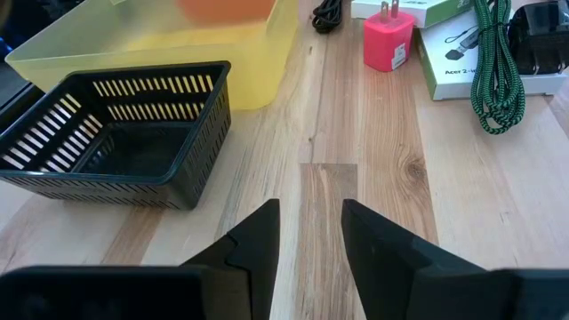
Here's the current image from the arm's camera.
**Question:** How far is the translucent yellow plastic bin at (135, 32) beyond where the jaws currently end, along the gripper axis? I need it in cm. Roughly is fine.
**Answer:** roughly 34 centimeters

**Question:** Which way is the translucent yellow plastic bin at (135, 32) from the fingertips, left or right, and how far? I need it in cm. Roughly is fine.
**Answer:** 22 centimeters left

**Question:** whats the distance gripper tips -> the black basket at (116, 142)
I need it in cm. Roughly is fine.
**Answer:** roughly 22 centimeters

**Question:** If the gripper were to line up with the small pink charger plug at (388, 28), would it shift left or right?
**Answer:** right

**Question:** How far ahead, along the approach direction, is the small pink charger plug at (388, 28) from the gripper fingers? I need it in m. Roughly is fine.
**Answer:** roughly 0.16 meters

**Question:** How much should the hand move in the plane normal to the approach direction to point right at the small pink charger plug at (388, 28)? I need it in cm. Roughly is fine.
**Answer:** 7 centimeters right; 8 centimeters up

